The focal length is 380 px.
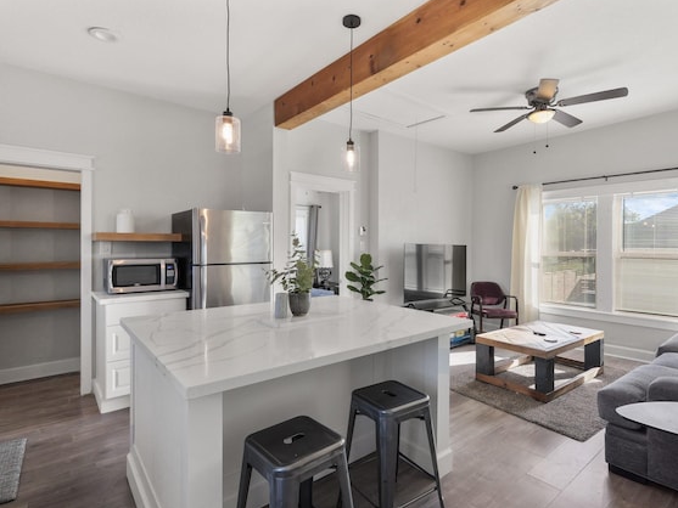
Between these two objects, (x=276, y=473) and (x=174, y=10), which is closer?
(x=276, y=473)

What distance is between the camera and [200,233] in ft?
11.1

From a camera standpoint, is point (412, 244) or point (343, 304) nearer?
point (343, 304)

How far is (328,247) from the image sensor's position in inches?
305

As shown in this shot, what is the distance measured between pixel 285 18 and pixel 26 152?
248 cm

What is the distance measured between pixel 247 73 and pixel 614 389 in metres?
3.60

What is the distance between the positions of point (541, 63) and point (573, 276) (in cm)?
318

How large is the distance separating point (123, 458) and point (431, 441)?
192 cm

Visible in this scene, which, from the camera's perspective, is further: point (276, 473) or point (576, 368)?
point (576, 368)

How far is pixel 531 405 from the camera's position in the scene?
124 inches

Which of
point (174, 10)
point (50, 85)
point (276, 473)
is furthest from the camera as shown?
point (50, 85)

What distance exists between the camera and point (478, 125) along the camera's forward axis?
4.77m

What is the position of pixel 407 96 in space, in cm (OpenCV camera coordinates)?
(70, -161, 388)

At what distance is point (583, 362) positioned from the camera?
404 centimetres

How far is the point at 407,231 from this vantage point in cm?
540

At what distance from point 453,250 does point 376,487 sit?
3991mm

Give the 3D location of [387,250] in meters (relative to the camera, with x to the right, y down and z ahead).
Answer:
(0.66, -0.04, 5.15)

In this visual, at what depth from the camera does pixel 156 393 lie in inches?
67.6

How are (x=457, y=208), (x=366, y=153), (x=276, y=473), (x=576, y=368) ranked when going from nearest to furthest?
(x=276, y=473) < (x=576, y=368) < (x=366, y=153) < (x=457, y=208)

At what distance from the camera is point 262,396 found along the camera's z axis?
6.30 ft

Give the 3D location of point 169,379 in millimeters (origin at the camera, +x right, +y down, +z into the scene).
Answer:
(-580, 433, 1330)

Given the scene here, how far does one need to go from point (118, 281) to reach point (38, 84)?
183cm

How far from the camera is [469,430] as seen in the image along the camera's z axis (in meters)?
2.74
